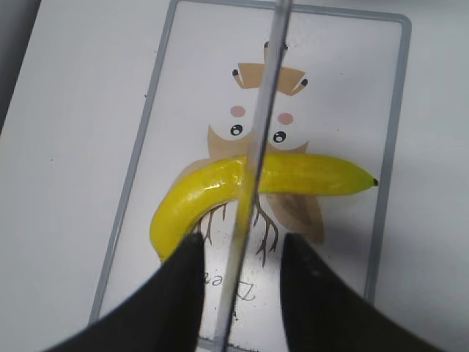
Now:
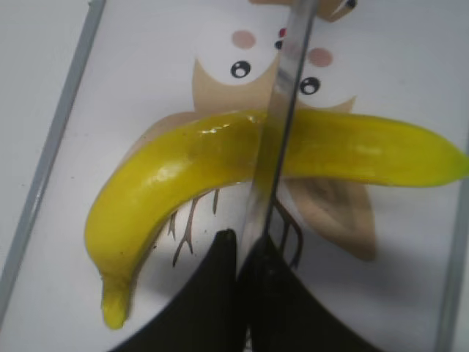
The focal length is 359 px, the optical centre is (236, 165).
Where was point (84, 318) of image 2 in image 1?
hidden
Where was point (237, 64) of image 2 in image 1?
[234, 127]
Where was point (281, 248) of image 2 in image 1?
[265, 238]
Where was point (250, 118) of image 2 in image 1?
[239, 161]
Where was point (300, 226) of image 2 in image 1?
[276, 225]
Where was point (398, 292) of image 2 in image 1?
[340, 264]
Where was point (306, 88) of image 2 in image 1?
[277, 138]
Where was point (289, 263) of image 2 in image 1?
[269, 248]
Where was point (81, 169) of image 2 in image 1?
[145, 195]
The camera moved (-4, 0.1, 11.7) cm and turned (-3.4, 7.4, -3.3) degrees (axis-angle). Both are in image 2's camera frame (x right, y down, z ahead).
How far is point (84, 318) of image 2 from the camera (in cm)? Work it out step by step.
Match in image 1: hidden, so can't triangulate
Estimated depth ≈ 18.5 cm
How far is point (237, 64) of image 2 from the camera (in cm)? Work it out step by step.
Match in image 1: (234, 127)
Lens distortion: small
Without the rotation = (234, 127) rotated by (3.4, -7.4, 3.3) degrees = (190, 103)
Disparity in x = 190 - 237 = -47 px
Pixels from centre = 190 - 236 = -46 px
Depth = (focal length × move right - pixels from centre × move ahead) / disparity = (359 × (-4) - (-46) × 11.7) / (-47) = (-1436 - (-538.2)) / (-47) = -897.8 / (-47) = 19.1 cm
